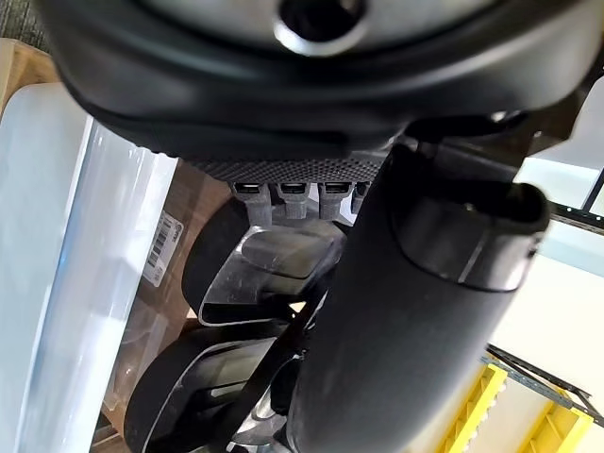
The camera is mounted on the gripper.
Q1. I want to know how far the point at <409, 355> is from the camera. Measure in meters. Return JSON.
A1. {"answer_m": 0.064}

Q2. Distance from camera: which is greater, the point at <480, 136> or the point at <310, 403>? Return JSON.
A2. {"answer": "point at <310, 403>"}

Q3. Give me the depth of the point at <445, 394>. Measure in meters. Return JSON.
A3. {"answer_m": 0.068}

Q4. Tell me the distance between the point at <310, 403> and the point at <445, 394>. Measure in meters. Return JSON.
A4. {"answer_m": 0.037}

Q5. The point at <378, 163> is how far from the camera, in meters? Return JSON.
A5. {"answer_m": 0.077}

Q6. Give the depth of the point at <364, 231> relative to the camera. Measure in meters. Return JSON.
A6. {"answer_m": 0.065}

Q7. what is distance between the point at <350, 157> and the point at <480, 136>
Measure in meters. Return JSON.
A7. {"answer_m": 0.025}

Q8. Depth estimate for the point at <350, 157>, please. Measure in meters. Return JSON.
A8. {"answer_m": 0.064}

